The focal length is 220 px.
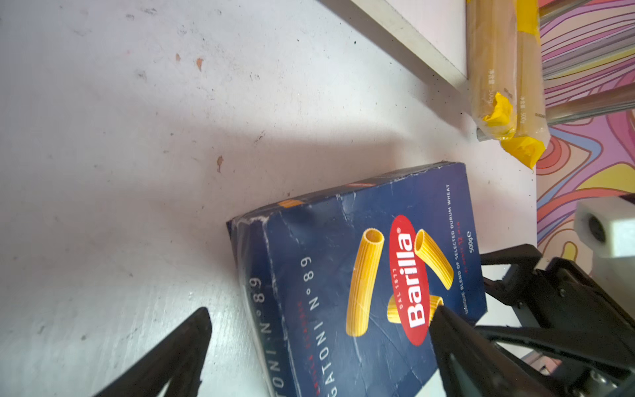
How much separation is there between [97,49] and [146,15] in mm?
34

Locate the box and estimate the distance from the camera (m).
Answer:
(343, 275), 0.124 m

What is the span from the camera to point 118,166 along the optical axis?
0.12m

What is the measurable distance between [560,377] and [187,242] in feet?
0.91

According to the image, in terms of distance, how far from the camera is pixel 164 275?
135 millimetres

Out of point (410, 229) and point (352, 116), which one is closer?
point (410, 229)

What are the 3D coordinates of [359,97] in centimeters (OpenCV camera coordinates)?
(4.2, -9.5, 23.2)

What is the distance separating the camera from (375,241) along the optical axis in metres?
0.14

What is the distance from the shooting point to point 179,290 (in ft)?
0.46

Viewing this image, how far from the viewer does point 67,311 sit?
0.11 metres

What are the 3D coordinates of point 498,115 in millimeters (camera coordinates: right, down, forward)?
(170, -70, 210)

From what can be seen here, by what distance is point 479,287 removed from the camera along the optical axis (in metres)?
0.21

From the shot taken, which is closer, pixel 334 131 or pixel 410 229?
pixel 410 229

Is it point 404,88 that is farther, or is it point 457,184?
point 404,88

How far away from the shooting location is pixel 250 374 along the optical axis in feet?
0.53

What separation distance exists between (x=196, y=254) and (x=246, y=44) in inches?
5.78

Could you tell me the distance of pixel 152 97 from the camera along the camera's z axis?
134 mm

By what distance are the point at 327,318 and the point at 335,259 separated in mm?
28
